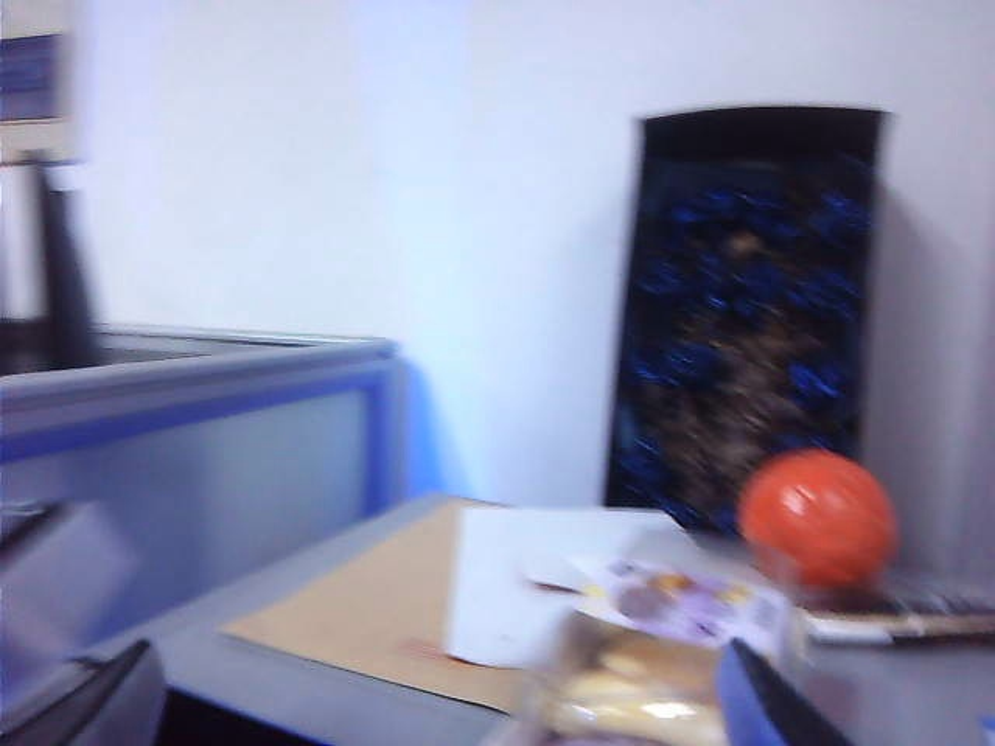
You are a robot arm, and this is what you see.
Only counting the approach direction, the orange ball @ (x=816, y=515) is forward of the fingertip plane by 214mm.
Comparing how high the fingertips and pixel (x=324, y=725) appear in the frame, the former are higher.
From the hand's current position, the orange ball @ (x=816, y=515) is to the right.
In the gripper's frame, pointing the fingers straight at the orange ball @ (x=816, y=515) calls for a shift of 164mm right and 173mm down.
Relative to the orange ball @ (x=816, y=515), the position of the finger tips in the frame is lower.
